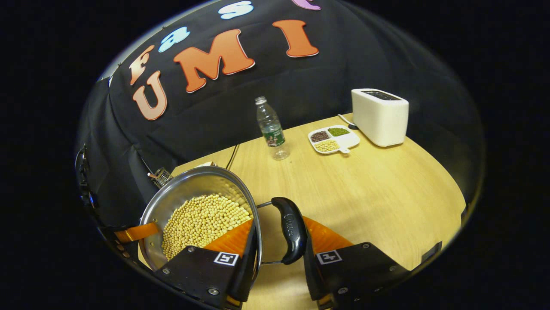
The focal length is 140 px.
Relative to the camera, the white toaster @ <380, 116> sits at a depth of 27.0 cm.
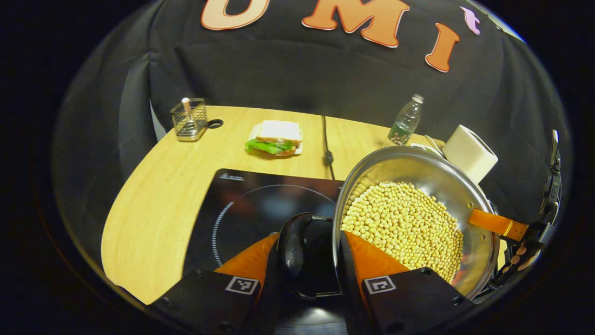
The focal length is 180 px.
Relative to the camera, the steel pot @ <424, 166> sits at a depth of 20.1 cm.
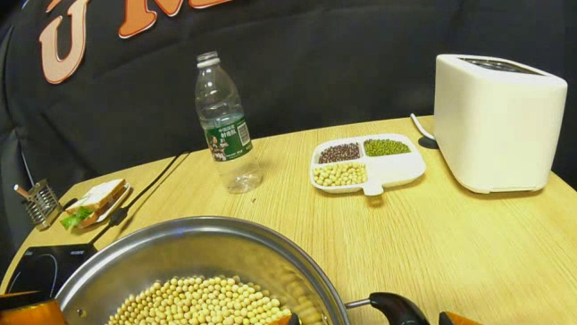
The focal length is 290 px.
Relative to the camera, the point at <556, 290> sits at a depth of 13.4 cm.
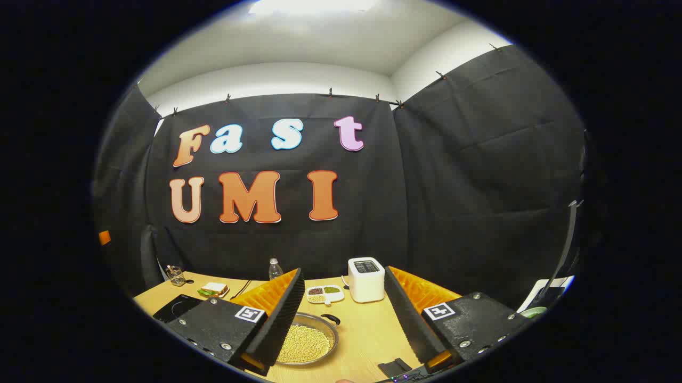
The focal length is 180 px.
Relative to the camera, the point at <445, 148> sits at a depth of 75.3 cm.
